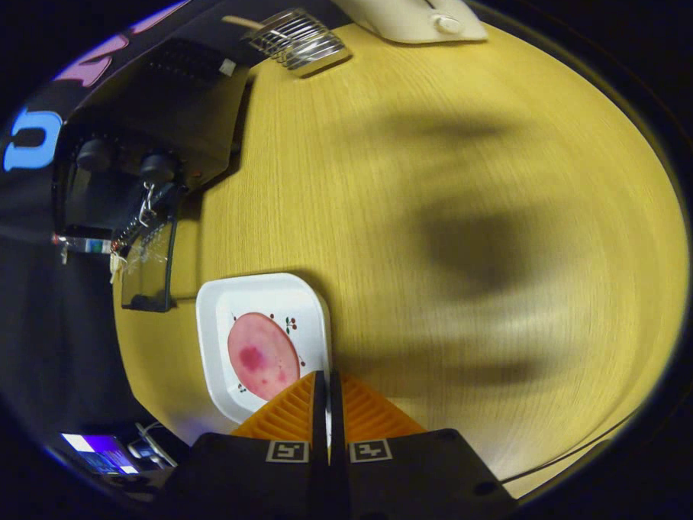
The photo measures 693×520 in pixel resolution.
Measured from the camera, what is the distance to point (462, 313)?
132 millimetres

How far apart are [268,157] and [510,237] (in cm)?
20.6

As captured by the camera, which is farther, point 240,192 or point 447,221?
point 240,192

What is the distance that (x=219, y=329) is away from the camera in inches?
7.84

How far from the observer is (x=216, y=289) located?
196mm

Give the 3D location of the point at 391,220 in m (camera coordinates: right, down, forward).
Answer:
(0.029, -0.029, 0.152)

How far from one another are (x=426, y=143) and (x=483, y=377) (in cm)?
17.8

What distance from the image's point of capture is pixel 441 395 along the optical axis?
131 mm

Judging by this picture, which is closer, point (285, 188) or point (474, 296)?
point (474, 296)

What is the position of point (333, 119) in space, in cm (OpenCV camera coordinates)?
(-0.9, -13.3, 17.1)

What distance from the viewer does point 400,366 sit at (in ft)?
0.477

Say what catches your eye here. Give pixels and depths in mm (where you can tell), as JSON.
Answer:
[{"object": "thin cable", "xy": [583, 447]}, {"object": "wire rack", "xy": [297, 39]}, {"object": "black toaster oven", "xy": [178, 104]}, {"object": "lit screen", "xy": [98, 451]}, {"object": "wooden table", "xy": [446, 180], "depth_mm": 137}, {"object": "cream-white appliance", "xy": [415, 16]}]

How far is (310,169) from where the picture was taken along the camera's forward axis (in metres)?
0.178

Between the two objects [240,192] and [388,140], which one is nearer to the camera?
[388,140]

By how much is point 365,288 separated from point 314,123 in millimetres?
161

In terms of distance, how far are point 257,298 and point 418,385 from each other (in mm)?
143

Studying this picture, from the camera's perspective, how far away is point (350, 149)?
0.164 m

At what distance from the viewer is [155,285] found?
0.618ft
